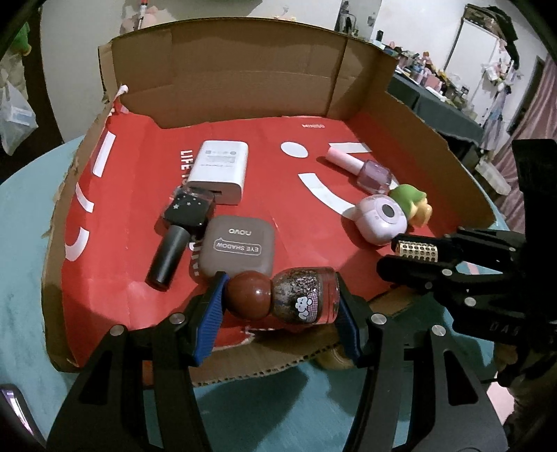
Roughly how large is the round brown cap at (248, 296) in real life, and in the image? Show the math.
True span ≈ 2.3 cm
Opposite edges: (224, 296), (272, 296)
Span in the image = 272 − 224 = 48 px
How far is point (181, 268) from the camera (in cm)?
13.5
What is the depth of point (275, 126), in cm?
25.7
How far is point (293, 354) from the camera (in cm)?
8.6
